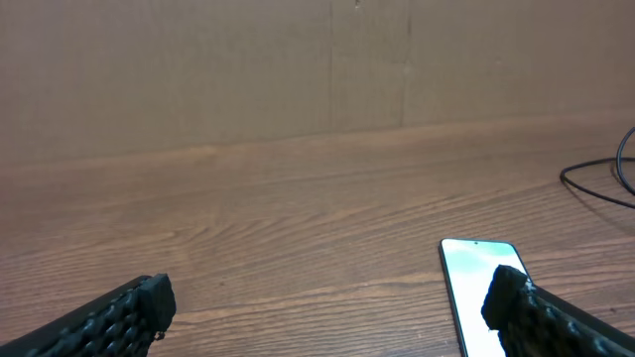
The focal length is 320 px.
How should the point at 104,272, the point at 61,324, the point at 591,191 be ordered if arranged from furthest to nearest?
the point at 591,191 > the point at 104,272 > the point at 61,324

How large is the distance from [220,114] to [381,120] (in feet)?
1.008

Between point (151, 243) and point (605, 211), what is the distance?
1.795ft

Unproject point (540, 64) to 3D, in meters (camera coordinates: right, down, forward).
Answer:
(0.453, -0.234, 0.650)

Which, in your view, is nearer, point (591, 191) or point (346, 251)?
point (346, 251)

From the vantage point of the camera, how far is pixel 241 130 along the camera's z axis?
0.599 m

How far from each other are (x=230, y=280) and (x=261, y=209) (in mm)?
117

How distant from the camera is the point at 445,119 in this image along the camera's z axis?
26.27 inches

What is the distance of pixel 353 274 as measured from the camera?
0.319 metres

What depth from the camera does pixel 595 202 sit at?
1.345ft

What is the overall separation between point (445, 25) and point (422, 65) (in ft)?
0.258

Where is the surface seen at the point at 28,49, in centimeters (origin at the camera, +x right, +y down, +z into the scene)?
(-43.6, -19.7, 48.1)

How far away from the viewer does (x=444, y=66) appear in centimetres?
61.5

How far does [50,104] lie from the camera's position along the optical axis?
1.707 ft

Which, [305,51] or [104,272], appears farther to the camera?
[305,51]

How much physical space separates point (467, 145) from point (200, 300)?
0.490m

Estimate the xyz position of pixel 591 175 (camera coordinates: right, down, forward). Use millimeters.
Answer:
(404, -7, 471)

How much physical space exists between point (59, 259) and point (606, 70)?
1.014 metres

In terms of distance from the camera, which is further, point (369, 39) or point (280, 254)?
point (369, 39)

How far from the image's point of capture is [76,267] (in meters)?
0.336

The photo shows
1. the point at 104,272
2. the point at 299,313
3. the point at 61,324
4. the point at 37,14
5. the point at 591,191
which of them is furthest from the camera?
the point at 37,14

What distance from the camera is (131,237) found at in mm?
376

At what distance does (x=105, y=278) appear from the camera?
323 mm
